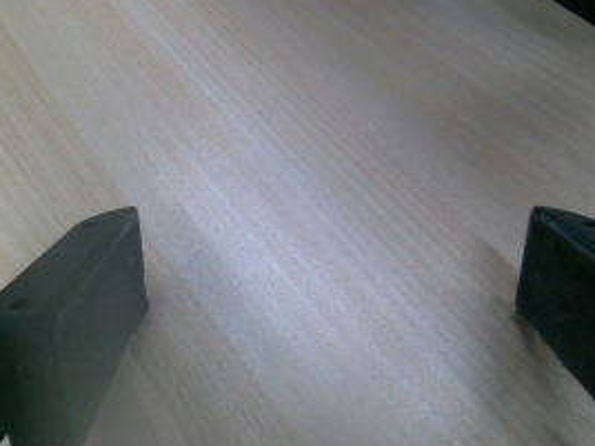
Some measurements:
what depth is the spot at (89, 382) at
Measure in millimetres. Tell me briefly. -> About 69 millimeters from the camera.
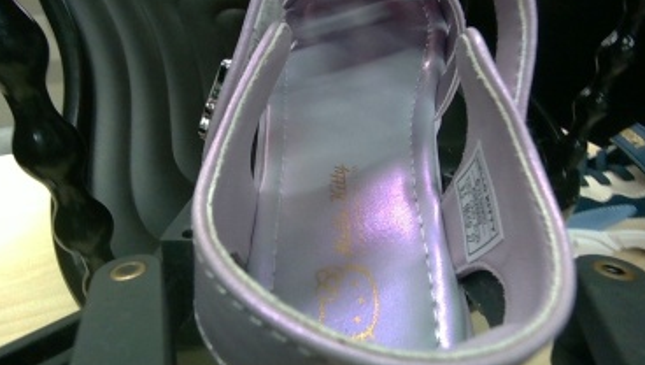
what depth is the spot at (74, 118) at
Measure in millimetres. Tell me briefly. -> About 173 millimeters from the camera.
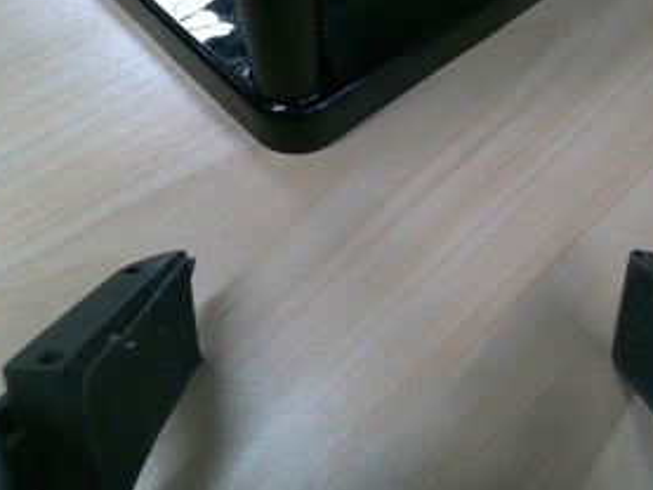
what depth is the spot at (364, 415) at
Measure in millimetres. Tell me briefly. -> About 96 millimeters from the camera.
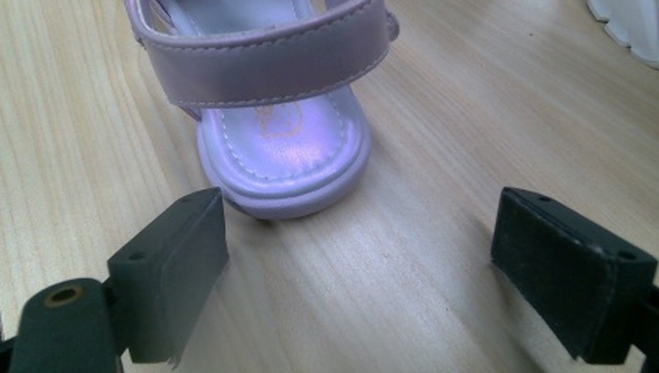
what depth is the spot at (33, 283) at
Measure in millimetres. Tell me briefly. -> About 100 millimeters from the camera.
